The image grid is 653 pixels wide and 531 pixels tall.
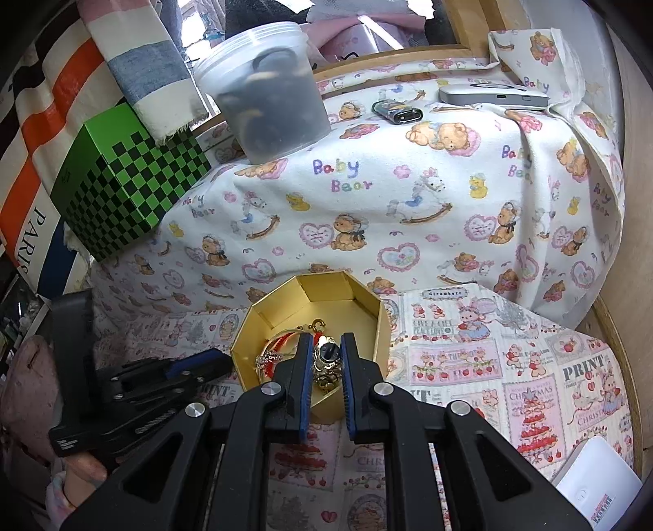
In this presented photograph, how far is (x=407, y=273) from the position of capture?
0.713 feet

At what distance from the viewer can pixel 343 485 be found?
0.121 metres

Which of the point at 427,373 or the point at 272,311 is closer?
the point at 427,373

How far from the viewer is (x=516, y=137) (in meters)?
0.112

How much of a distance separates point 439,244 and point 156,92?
0.297 meters

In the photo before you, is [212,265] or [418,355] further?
[212,265]

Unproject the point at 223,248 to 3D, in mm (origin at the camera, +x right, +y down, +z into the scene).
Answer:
(-99, -25, 224)

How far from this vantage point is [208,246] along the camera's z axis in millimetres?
224

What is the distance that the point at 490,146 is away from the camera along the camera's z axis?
0.121 meters

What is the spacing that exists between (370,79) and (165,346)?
1.319 feet

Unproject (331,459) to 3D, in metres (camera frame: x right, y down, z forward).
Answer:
(0.003, 0.127, 0.139)

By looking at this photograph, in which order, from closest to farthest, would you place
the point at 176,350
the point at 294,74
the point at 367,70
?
the point at 294,74
the point at 367,70
the point at 176,350

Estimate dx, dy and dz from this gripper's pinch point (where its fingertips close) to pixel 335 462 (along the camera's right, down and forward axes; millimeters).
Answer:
(5, 91, 7)

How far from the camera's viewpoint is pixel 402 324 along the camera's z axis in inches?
7.79

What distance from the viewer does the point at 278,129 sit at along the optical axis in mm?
159

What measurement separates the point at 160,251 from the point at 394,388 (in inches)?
10.95

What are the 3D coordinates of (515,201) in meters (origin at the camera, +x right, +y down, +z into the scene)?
(0.143, -0.056, 0.145)

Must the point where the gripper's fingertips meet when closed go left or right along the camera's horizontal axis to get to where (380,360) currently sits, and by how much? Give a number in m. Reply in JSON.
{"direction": "right", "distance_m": 0.034}

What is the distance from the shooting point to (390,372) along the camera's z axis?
171 millimetres

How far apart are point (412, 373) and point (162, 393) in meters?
0.178

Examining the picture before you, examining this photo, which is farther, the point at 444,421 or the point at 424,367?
the point at 424,367

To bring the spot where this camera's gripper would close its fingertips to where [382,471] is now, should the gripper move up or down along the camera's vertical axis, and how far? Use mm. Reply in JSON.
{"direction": "down", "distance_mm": 86}

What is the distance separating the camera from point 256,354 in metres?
0.216

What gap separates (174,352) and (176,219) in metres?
0.174

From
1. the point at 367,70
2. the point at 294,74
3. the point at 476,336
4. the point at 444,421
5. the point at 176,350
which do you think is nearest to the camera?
the point at 444,421

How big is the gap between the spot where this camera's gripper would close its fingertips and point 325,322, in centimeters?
9.9

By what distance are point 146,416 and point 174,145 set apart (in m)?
0.265
